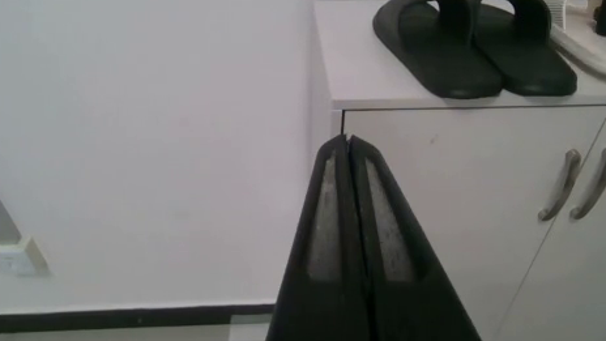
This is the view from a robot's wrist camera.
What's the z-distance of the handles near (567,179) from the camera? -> Maybe 40.2 cm.
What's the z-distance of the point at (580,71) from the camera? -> Maybe 38.9 cm.
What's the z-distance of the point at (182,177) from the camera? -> Maybe 70.6 cm.
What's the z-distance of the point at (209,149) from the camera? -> Maybe 67.7 cm.
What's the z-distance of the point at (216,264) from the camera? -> Maybe 84.0 cm.
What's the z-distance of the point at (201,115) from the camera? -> Maybe 64.1 cm.
